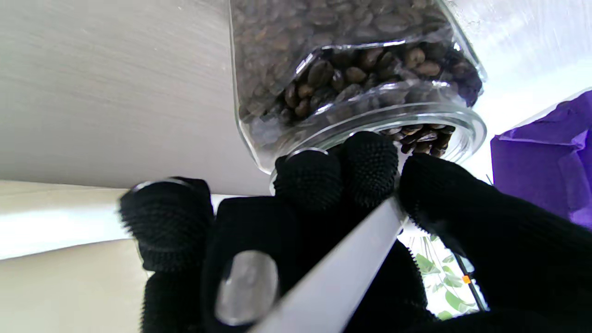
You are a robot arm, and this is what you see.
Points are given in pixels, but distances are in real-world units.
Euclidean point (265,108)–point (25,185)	373mm
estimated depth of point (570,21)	248mm
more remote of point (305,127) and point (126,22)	point (126,22)
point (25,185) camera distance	294mm
